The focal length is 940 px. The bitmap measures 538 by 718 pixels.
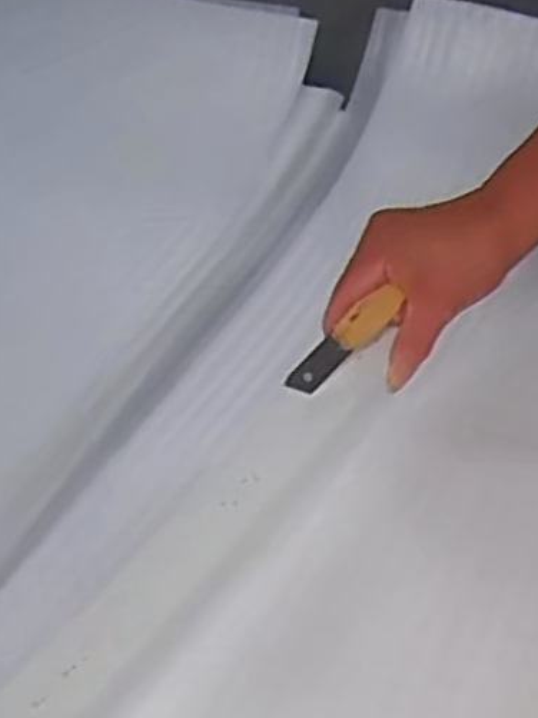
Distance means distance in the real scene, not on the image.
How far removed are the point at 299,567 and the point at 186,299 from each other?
0.267 meters

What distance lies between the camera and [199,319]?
725 mm

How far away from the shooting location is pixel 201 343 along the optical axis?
706mm

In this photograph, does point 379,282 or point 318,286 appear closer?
point 379,282

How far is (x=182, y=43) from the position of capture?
0.916m

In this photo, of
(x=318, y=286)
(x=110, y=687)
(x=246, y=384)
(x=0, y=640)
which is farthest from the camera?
(x=318, y=286)

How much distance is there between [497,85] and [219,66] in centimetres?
29.3

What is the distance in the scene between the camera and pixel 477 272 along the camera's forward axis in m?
0.548

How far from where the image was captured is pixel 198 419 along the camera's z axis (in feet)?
2.098

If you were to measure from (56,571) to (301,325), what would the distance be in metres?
0.245

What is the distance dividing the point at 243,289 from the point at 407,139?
0.653 ft

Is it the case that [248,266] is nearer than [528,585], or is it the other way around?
[528,585]

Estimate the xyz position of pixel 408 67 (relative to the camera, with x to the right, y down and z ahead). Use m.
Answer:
(0.121, -0.252, 0.785)

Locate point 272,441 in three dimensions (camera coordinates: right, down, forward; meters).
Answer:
(0.002, 0.048, 0.578)

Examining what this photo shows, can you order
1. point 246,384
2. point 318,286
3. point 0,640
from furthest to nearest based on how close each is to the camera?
point 318,286
point 246,384
point 0,640

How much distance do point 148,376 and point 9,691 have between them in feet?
0.884

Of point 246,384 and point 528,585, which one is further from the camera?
point 246,384

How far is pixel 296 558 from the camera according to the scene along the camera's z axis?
54.3 cm

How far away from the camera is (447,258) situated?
548 millimetres

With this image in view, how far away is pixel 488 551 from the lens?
1.839 ft

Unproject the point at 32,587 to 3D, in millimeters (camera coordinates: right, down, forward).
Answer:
(-136, 128, 564)

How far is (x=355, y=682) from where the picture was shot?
509 mm

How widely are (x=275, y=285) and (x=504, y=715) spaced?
357mm
